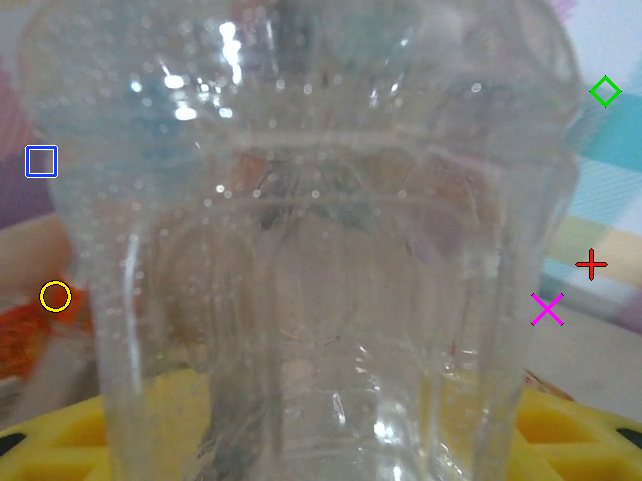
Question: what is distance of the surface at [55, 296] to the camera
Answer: 11.5 inches

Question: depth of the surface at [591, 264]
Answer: 23.6 inches

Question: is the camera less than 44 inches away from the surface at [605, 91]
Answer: Yep

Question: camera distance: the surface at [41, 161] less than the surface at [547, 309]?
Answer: Yep

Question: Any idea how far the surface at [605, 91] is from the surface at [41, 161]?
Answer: 23.1 inches

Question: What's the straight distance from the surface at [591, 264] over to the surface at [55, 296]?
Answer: 27.1 inches

